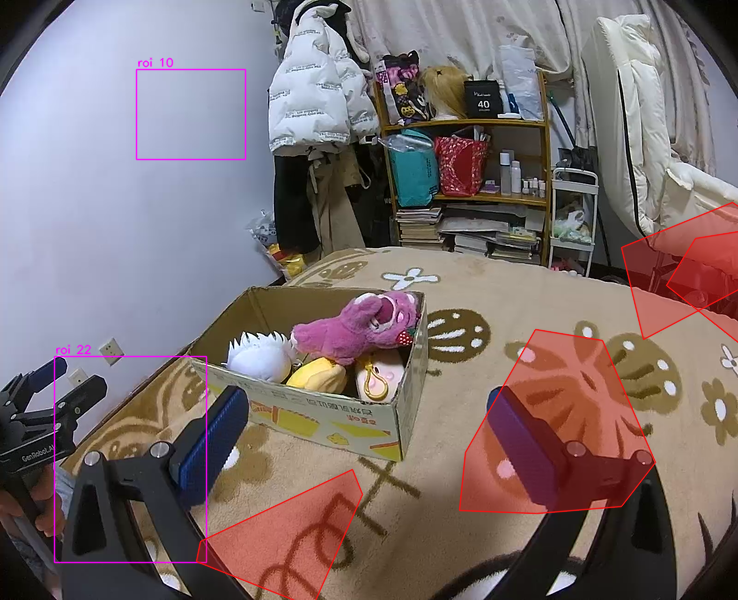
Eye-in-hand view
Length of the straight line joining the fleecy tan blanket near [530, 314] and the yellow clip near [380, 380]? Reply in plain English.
About 276 millimetres, straight-line.

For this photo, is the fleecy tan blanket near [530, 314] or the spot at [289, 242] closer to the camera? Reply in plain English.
The fleecy tan blanket near [530, 314] is closer.

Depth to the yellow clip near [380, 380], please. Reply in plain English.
282 millimetres, roughly.

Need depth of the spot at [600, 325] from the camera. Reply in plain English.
Close to 338 millimetres.

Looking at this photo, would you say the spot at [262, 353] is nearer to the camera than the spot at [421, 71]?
yes

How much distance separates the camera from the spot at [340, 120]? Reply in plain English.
I'd estimate 841 millimetres.

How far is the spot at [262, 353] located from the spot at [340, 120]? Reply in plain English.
905 millimetres

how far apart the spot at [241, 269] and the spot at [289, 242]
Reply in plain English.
About 293 millimetres, straight-line.

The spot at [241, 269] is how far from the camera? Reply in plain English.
1283 millimetres.

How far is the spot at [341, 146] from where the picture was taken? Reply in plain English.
Estimated at 1063 millimetres.

